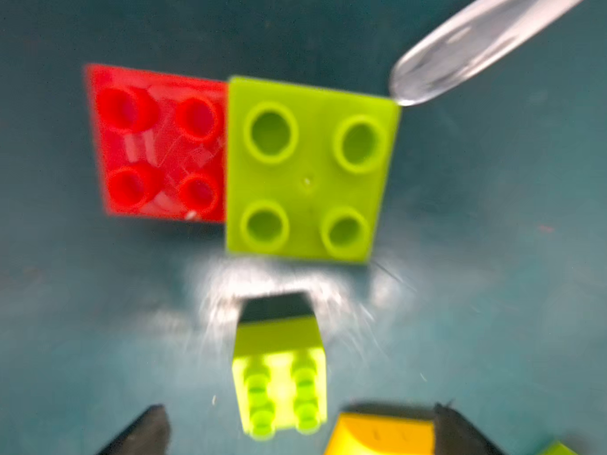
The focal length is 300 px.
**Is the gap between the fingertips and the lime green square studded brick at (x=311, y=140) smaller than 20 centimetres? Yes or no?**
yes

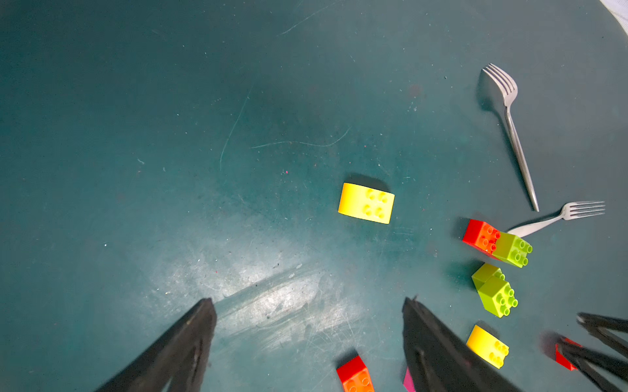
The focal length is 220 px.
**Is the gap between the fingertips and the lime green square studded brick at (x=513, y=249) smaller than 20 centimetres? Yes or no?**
no

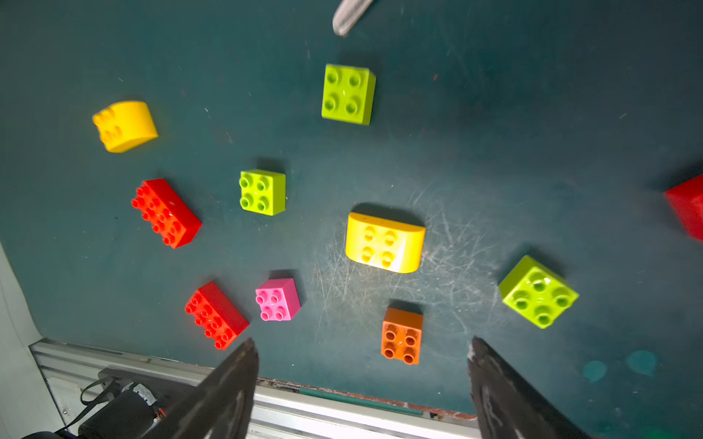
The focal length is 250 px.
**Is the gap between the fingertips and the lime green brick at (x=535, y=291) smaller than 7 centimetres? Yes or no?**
no

